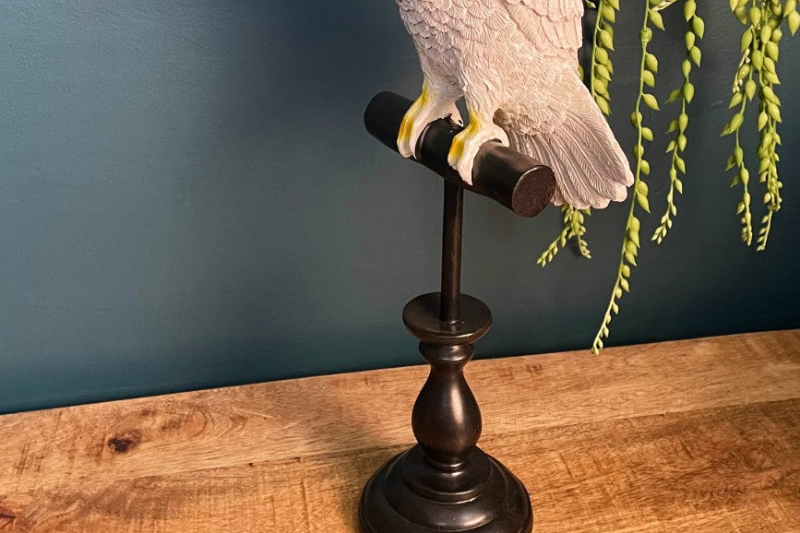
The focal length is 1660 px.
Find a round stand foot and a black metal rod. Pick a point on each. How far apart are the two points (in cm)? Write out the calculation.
Round stand foot: pixel (444, 515), depth ≈ 68.9 cm
Black metal rod: pixel (487, 164), depth ≈ 65.2 cm
Offset across the image ≈ 15.0 cm
Depth offset = 68.9 − 65.2 = 3.7 cm
Distance = √(offset across the image² + depth offset²) = √(15.0² + 3.7²) = 15.4 cm
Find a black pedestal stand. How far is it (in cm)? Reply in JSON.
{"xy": [447, 461], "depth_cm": 69.7}
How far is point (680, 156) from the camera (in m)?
0.815
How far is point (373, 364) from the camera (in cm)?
82.9
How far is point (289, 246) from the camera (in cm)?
80.1
